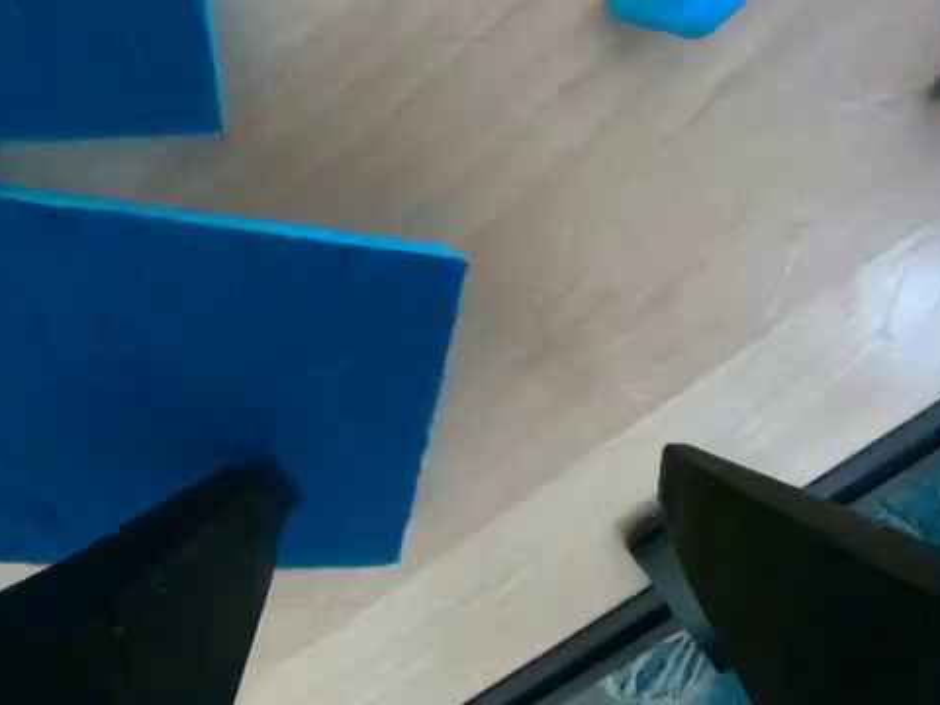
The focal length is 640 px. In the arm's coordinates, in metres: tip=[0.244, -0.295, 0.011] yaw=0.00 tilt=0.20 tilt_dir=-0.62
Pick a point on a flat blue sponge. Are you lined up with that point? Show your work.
Flat blue sponge: pixel (110, 353)
Going straight down, the gripper lands at: (436, 401)
Error right in the picture ≈ -0.056 m
Error up in the picture ≈ 0.023 m
Picture right, in the arm's axes = (cos(yaw), sin(yaw)) = (cos(0.00), sin(0.00)) = (1.000, 0.000)
Picture up, in the arm's axes = (-sin(yaw), cos(yaw)) = (0.000, 1.000)
Move = error right · picture right + error up · picture up = -0.056 · (1.000, 0.000) + 0.023 · (0.000, 1.000) = (-0.056, 0.023) m
New position = tip + move = (0.244, -0.295) + (-0.056, 0.023) = (0.188, -0.272) m
Distance to move = √((-0.056)² + 0.023²) = 0.061 m
Lined up (within 0.02 m)? 0.061 ≥ 0.02, so no
